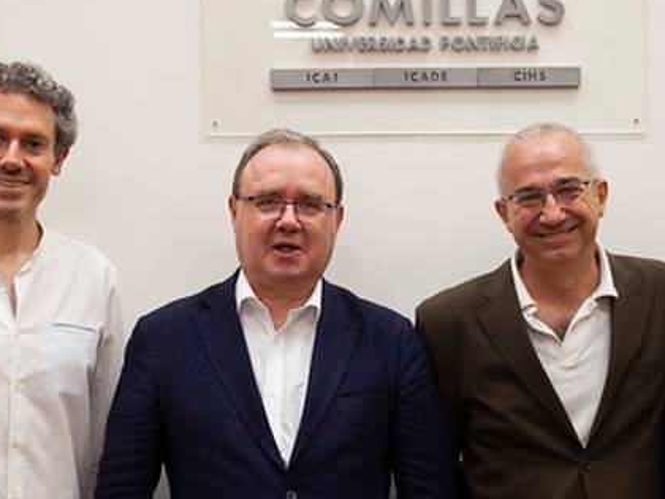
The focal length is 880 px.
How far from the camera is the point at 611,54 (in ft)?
6.91

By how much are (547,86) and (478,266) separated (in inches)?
17.9

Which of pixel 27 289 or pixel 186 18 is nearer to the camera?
pixel 27 289

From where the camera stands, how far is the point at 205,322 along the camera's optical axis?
1.74m

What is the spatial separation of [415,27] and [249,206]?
2.29 feet

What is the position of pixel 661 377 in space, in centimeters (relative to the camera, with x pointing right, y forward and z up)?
(65, 169, -25)

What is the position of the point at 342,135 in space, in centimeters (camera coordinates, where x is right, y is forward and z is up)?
(3, 213, 27)

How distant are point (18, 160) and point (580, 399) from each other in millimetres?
1156

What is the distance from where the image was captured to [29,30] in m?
2.18

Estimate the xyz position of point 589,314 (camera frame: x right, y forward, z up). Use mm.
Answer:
(516, 1729, -130)

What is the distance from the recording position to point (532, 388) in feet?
5.47

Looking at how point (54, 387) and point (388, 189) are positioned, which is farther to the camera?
point (388, 189)

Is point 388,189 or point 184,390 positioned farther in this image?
point 388,189

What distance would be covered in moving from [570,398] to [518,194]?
414mm

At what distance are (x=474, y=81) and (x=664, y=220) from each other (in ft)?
1.83

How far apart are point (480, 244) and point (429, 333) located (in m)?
0.36

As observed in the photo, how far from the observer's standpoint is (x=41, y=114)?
176cm

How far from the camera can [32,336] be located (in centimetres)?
170

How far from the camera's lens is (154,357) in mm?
1720

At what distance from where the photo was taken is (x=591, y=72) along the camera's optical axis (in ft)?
6.91

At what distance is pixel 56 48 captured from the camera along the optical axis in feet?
7.13
